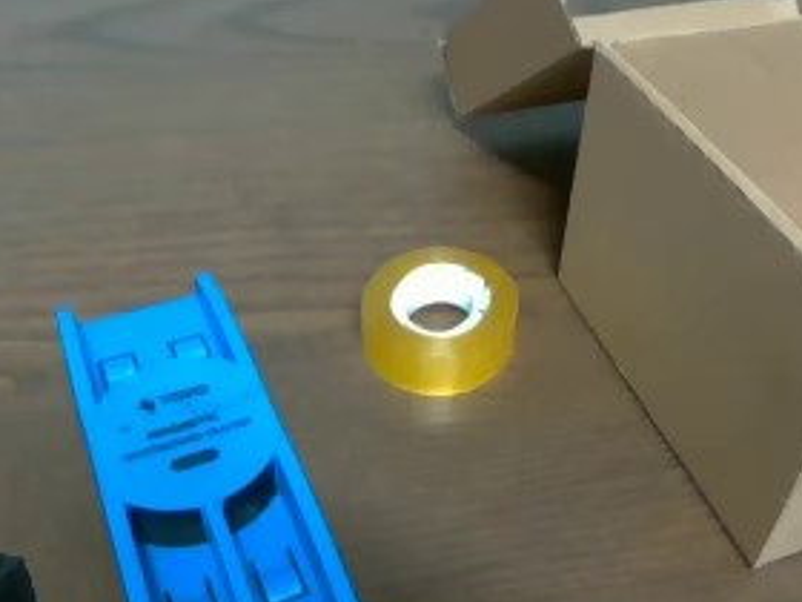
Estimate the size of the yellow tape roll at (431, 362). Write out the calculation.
Real span ~ 5.3 cm
Edges: (362, 321), (517, 321)
Span in the image = 517 - 362 = 155 px
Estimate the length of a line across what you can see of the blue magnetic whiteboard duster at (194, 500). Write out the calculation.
Real span ~ 5.0 cm
Edges: (110, 525), (300, 471)
Span in the image = sqrt((300 - 110)**2 + (525 - 471)**2) = 198 px
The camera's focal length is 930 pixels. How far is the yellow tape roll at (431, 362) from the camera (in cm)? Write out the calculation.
Distance = focal length * real span / span in the image = 930 * 5.3 / 155 = 31.8 cm
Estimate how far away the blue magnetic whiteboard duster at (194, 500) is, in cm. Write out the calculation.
Distance = focal length * real span / span in the image = 930 * 5.0 / 198 = 23.5 cm
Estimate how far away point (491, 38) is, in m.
0.363
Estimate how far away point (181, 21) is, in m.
0.500
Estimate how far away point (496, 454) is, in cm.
29.6
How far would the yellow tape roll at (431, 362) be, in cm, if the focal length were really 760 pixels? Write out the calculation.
Distance = focal length * real span / span in the image = 760 * 5.3 / 155 = 26.0 cm
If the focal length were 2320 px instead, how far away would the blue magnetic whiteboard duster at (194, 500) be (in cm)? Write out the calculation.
Distance = focal length * real span / span in the image = 2320 * 5.0 / 198 = 58.6 cm
